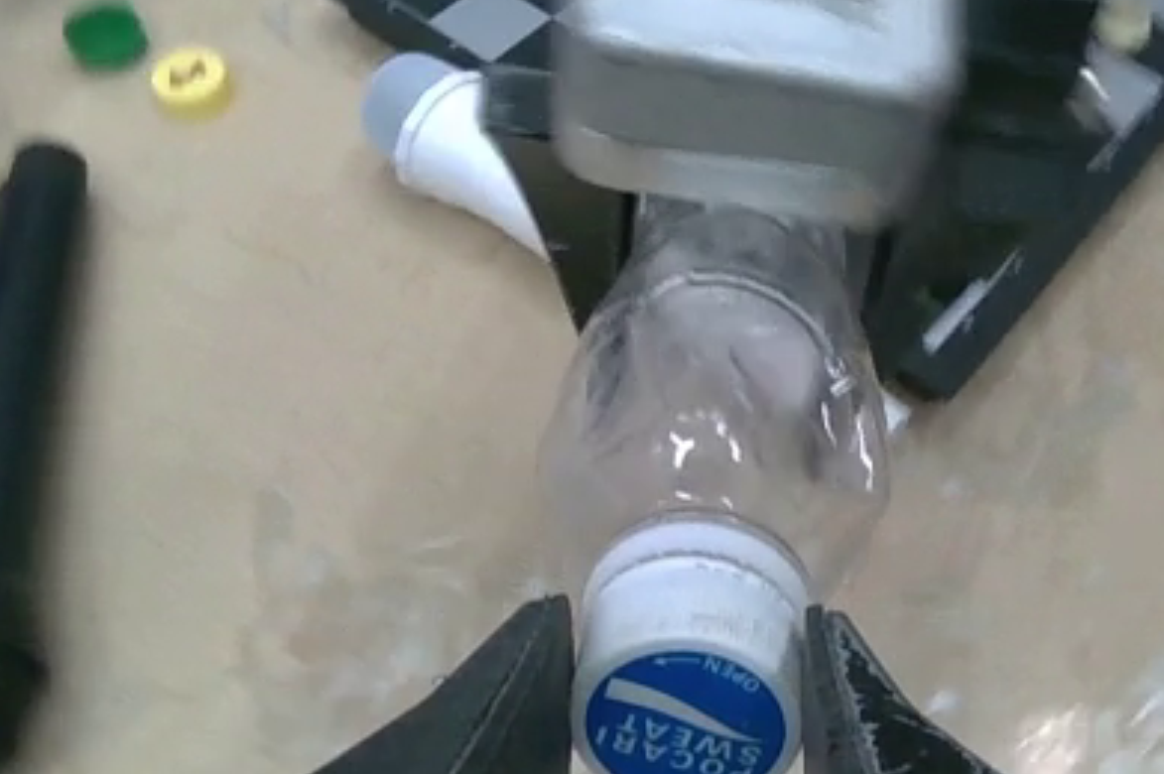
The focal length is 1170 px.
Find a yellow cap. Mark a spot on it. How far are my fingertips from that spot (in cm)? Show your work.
Where the fingertips would meet: pixel (683, 630), depth ≈ 14.8 cm
Yellow cap: pixel (189, 78), depth ≈ 46.3 cm
Ahead = object depth - fingertip depth = 46.3 - 14.8 = 31.5 cm
Right of the fingertips ≈ -21.6 cm
Down from the fingertips ≈ -16.9 cm
Straight-line distance = √(ahead² + right² + down²) = √(31.5² + (-21.6)² + (-16.9)²) = 41.8 cm
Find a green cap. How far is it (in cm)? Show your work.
Location: (105, 34)
Opposite edges: (70, 48), (141, 25)
Size in pixels = √((141 - 70)² + (48 - 25)²) = 75 px
Actual size ≈ 2.9 cm
Depth = focal length × actual size / size in pixels = 1170 × 2.9 / 75 = 45.2 cm
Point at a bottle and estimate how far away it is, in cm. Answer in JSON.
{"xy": [712, 459], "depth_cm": 16.8}
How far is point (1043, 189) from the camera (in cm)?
18.2
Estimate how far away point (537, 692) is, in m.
0.118
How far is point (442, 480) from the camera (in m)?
0.387
